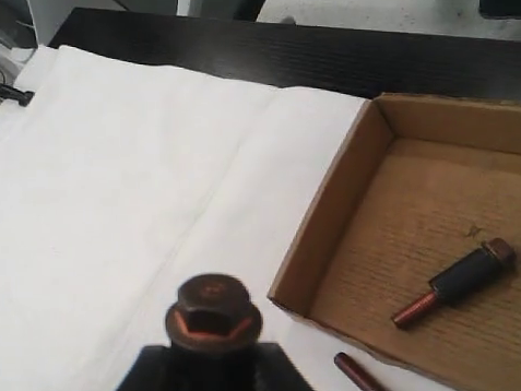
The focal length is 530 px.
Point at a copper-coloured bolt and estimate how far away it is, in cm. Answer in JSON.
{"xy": [483, 264], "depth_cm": 29.3}
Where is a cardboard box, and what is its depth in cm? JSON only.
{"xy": [434, 176], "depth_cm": 34.7}
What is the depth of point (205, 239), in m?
0.425
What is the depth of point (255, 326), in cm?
10.7
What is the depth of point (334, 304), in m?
0.342
